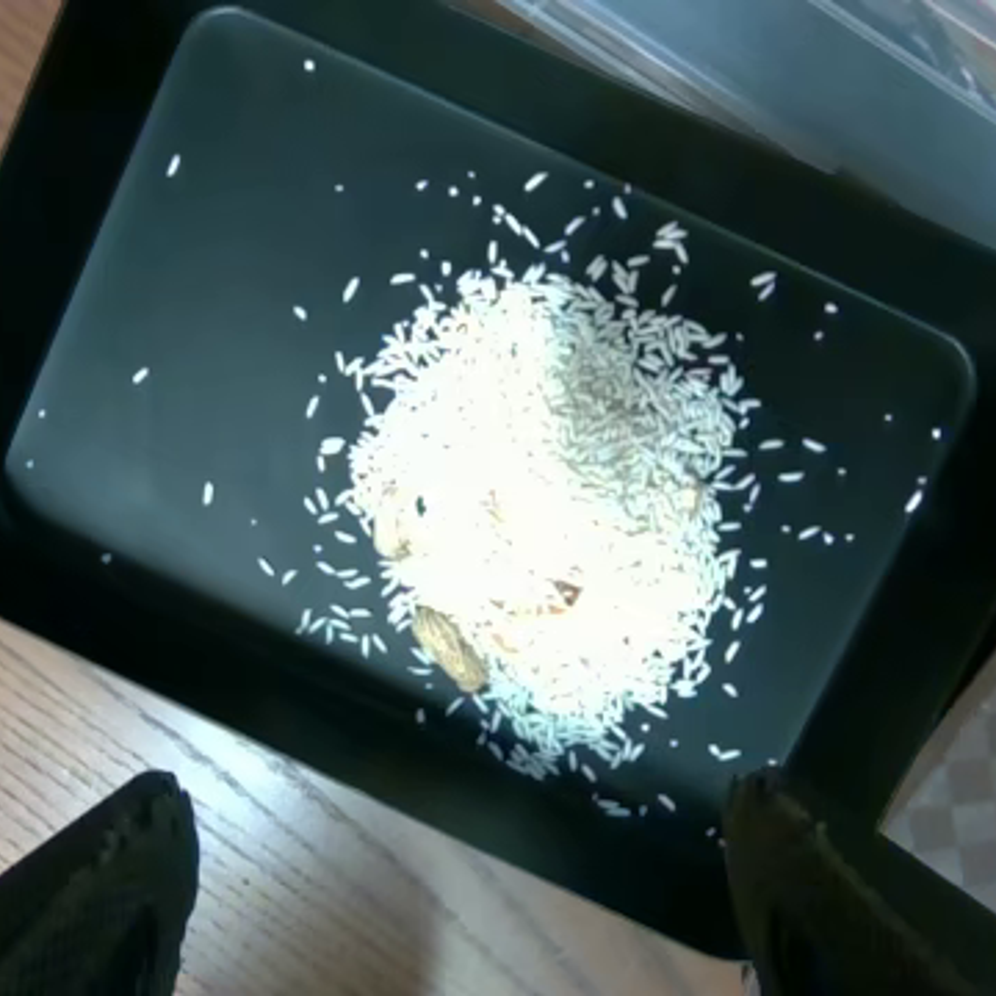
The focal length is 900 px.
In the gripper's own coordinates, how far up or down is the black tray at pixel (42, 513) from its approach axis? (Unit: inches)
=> 2.0 in down.
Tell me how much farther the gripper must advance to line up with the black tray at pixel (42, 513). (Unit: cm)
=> Around 16.9 cm.
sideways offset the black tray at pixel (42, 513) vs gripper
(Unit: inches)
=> 4.8 in left.
